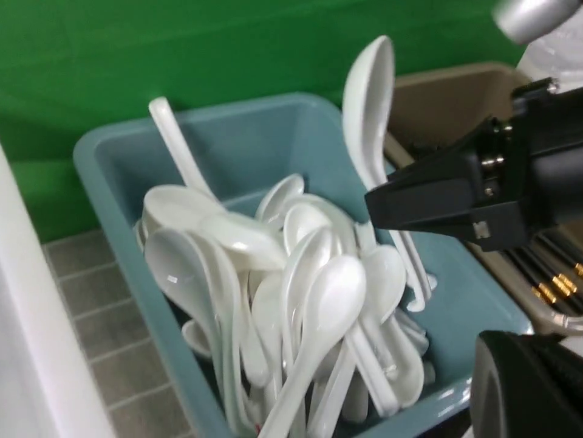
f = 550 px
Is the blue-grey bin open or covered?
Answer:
The blue-grey bin is open at the top.
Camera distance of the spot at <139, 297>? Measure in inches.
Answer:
13.3 in
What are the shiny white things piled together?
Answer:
White spoons
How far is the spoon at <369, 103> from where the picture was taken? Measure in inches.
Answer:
11.8 in
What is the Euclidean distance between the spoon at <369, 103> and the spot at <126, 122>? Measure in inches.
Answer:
8.2 in
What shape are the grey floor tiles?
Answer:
The grey floor tiles are rectangular.
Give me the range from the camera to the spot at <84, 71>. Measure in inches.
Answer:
14.9 in
